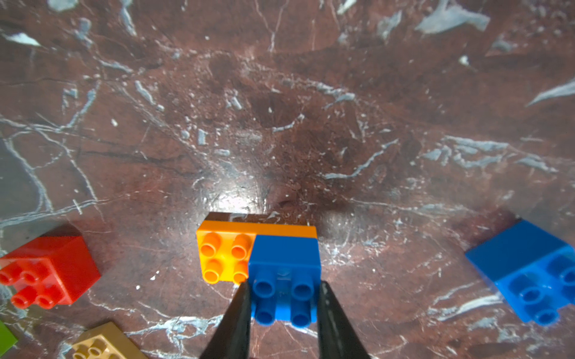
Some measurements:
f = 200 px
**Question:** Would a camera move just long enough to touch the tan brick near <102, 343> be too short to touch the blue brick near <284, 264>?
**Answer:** no

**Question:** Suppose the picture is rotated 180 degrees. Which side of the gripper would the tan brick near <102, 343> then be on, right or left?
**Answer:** right

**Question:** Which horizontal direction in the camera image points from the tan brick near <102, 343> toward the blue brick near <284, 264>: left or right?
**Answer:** right

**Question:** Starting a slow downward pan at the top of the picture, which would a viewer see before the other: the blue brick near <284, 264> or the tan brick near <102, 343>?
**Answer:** the blue brick

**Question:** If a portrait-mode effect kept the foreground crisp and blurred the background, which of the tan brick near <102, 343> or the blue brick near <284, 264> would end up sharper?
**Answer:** the blue brick

